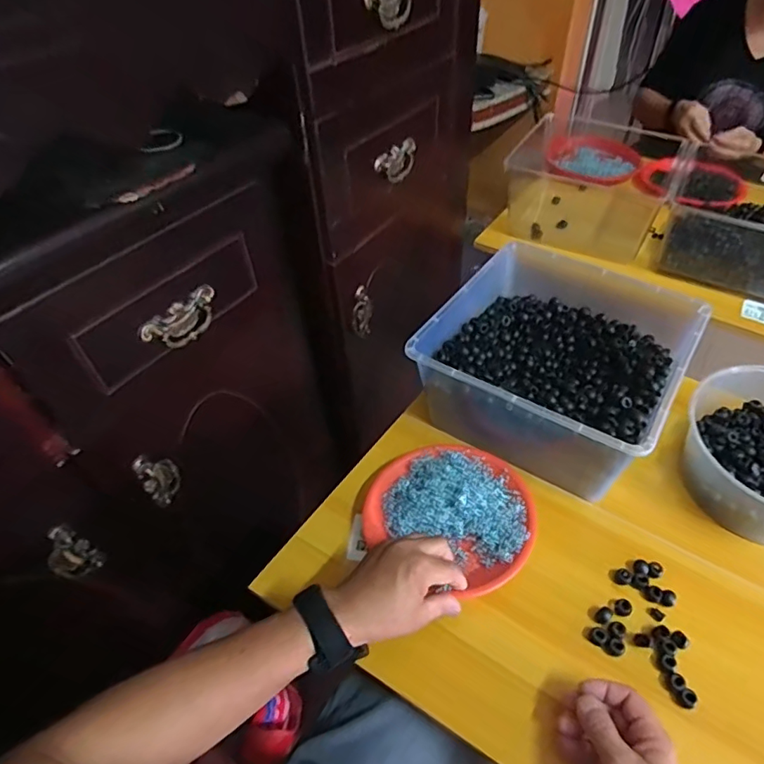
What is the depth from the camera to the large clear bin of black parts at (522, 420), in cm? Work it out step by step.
Edge pixels: (408, 339), (657, 443)
True span parallel to the image plane ≈ 37.3 cm
Span in pixels = sqrt((657 - 408)^2 + (443 - 339)^2) = 270 px
Focal length ≈ 520 px
Depth = focal length * true span / span in pixels = 520 * 37.3 / 270 = 71.8 cm
